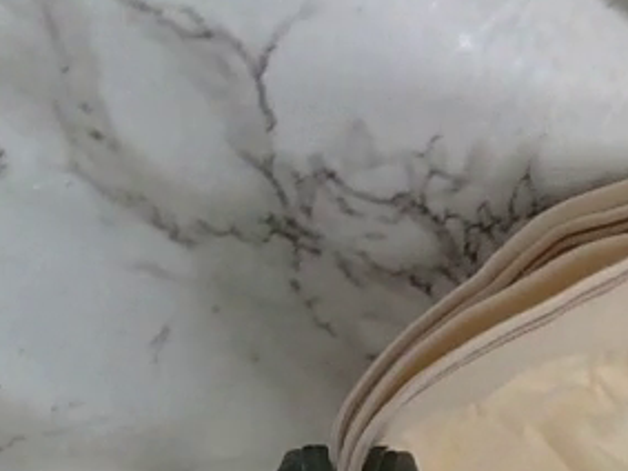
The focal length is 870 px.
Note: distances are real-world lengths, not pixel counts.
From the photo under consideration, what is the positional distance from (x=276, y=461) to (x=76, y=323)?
61 millimetres

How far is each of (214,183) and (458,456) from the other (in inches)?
3.44

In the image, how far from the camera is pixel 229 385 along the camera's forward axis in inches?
8.26

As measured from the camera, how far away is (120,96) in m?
0.185

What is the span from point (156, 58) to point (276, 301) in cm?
5.9

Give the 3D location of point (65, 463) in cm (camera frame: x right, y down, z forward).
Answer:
(-6.0, 5.5, 20.9)

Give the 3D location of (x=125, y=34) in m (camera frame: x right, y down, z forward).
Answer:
(-0.036, -0.039, 0.181)

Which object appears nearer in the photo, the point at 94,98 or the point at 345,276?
the point at 94,98

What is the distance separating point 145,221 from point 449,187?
6.8 cm

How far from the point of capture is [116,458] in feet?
0.693

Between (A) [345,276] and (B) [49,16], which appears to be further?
(A) [345,276]

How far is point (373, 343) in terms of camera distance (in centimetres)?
21.2

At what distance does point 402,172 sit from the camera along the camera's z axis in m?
0.199

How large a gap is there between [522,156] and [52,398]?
0.122m

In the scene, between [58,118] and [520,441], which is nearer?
[58,118]

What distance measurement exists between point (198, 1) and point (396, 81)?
0.044m

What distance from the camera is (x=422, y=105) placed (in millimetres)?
195

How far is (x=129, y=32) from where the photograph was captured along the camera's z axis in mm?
181

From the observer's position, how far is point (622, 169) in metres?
0.208

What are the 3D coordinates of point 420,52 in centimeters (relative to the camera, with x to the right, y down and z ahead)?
(2.3, -3.9, 19.1)

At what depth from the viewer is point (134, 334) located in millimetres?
202
